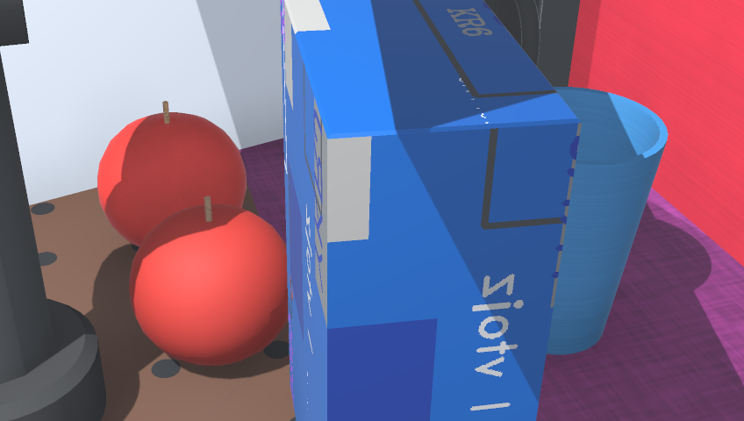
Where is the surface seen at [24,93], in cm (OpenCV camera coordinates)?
(-16.8, -5.7, 47.4)

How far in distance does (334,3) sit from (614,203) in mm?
140

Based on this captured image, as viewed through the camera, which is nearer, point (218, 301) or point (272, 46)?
point (218, 301)

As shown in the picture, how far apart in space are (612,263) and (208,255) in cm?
15.8

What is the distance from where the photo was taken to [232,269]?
1.207 ft

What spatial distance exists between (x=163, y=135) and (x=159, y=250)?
82mm

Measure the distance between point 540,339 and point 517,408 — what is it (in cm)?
2.4

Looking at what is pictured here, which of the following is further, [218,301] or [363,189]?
[218,301]

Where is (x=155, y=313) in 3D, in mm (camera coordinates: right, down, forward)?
(-82, 39, 371)

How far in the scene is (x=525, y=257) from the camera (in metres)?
0.247

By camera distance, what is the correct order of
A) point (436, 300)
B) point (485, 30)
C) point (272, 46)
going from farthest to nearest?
point (272, 46), point (485, 30), point (436, 300)

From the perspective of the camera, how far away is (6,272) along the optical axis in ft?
1.051

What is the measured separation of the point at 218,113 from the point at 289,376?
19.9cm

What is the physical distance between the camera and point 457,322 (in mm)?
255

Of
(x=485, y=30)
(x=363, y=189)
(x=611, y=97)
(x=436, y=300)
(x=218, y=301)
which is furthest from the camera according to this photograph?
(x=611, y=97)

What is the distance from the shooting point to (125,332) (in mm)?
418

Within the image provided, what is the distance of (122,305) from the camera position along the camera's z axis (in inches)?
17.08

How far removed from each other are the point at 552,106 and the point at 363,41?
0.059 metres

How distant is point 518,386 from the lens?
271 millimetres

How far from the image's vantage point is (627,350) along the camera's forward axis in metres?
0.418

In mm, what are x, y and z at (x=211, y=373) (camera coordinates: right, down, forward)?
(-65, 66, 398)

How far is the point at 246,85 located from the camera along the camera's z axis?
541 millimetres

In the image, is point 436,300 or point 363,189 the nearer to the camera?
point 363,189
